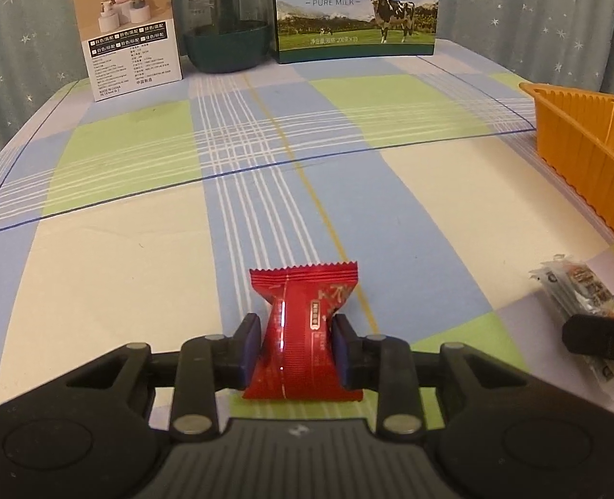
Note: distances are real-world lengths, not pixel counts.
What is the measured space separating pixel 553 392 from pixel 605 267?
218mm

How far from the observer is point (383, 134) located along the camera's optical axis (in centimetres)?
31.6

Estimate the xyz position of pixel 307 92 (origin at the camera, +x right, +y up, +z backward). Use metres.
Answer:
(0.001, 0.179, -0.383)

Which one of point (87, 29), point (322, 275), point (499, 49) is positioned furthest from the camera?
point (499, 49)

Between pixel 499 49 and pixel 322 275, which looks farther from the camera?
pixel 499 49

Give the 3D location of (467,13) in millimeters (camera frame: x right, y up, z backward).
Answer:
(396, 567, -667)

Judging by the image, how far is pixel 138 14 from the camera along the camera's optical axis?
0.355 m

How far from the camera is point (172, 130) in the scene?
1.070 feet

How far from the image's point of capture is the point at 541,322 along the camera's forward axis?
174 millimetres

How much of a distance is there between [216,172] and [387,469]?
0.259 meters

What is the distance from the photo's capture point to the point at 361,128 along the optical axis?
323mm

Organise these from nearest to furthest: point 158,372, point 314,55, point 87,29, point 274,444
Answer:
point 274,444
point 158,372
point 87,29
point 314,55

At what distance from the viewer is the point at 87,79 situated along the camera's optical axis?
19.96 inches

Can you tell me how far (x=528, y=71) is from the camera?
0.887 meters

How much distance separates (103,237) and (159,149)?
11.4 centimetres

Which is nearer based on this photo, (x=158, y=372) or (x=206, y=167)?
(x=158, y=372)

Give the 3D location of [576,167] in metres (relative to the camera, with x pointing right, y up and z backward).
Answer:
(0.241, 0.070, -0.247)

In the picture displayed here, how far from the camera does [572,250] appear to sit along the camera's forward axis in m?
0.213

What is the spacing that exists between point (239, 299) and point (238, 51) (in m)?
0.383

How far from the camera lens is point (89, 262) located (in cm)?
20.8

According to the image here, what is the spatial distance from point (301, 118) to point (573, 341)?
0.299m

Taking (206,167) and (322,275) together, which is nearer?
(322,275)

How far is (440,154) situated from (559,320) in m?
0.179
